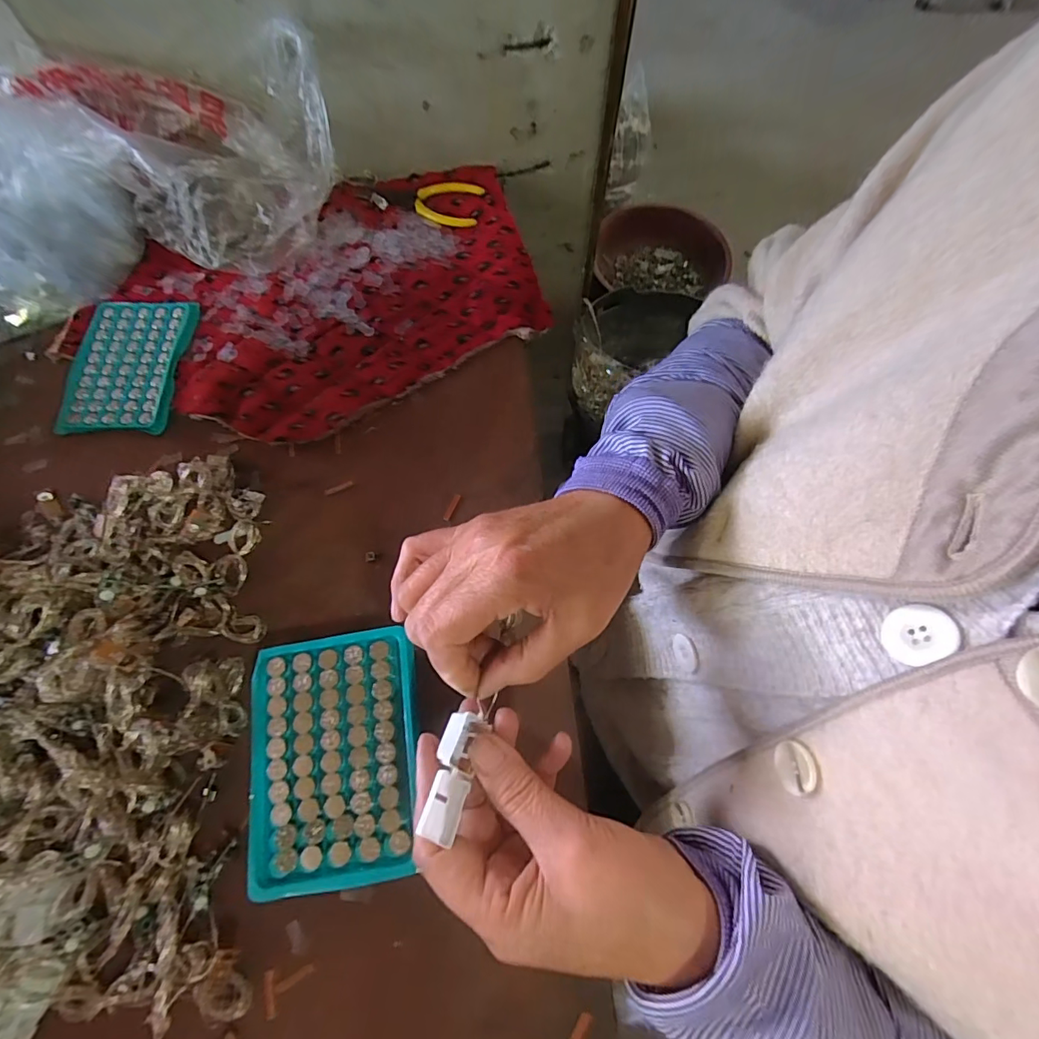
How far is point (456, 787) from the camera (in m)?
0.224
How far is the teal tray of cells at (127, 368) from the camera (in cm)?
40.7
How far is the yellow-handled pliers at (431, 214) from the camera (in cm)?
46.6
